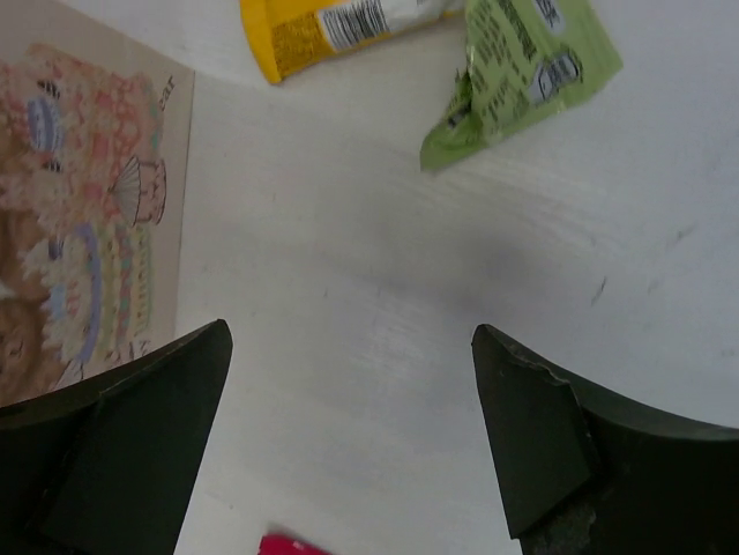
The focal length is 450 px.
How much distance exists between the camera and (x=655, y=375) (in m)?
0.219

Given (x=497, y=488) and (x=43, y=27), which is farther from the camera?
(x=497, y=488)

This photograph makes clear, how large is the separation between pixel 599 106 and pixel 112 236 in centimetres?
23.6

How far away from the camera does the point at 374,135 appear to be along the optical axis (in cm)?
23.4

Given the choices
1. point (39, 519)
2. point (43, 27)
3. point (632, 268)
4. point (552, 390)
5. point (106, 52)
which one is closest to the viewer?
point (39, 519)

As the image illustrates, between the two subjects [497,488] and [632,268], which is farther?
[497,488]

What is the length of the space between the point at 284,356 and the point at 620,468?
0.221 meters

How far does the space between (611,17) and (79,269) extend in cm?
26.0

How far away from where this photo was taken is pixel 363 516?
10.64 inches

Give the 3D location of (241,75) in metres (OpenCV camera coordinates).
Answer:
(-0.070, -0.114, 0.246)

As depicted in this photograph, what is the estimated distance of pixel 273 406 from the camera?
27.4 cm

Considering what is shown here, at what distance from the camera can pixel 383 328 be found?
249 millimetres

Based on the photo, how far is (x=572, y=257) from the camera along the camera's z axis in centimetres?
22.0

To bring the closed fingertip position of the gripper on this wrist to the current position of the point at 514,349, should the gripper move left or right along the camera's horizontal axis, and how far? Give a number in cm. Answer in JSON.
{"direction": "right", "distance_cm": 4.4}

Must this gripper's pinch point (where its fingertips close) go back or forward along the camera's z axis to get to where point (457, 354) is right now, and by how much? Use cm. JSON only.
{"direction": "forward", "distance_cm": 9.2}

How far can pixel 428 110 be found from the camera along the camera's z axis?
0.226 metres

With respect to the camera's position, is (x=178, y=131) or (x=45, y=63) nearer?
(x=45, y=63)

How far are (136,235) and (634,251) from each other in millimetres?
246

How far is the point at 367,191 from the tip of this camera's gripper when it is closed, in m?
0.112

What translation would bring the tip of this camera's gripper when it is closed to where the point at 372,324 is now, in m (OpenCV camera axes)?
(0.008, 0.005, 0.101)

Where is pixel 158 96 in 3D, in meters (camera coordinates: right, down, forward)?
(-0.108, -0.096, 0.230)

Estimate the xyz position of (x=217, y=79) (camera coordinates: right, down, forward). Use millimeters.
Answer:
(-85, -114, 250)

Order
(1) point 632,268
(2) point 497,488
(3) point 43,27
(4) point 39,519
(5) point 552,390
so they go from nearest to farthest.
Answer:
(4) point 39,519, (5) point 552,390, (3) point 43,27, (1) point 632,268, (2) point 497,488

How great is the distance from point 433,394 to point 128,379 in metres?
0.181

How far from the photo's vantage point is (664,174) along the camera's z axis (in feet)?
0.673

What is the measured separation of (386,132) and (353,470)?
192mm

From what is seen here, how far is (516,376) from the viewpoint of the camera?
108 millimetres
